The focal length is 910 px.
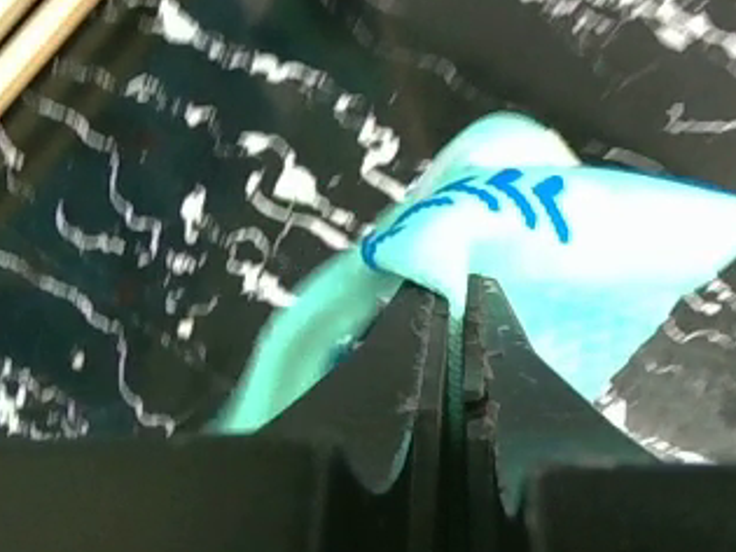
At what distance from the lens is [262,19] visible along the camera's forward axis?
1.481 ft

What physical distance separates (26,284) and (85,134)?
7.5 cm

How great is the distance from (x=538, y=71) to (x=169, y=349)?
210 millimetres

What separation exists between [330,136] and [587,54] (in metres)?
0.13

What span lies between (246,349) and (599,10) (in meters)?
0.23

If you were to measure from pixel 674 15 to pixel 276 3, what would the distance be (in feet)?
0.64

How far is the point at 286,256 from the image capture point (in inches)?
16.47

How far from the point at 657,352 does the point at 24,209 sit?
29.7cm

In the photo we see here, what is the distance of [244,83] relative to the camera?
17.48 inches

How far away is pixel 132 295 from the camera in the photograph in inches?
16.75

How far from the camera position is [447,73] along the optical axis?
428 millimetres

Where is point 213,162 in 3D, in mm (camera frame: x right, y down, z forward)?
(-71, -54, 436)

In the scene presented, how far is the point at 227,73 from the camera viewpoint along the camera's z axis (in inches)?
17.58

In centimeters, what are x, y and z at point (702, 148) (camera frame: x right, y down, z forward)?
(15.3, -5.8, 39.9)

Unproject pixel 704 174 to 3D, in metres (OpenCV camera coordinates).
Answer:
(0.152, -0.046, 0.396)

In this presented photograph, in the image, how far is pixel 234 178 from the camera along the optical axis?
1.416ft

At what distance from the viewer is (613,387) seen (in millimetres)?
381

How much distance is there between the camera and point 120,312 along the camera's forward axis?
424 mm
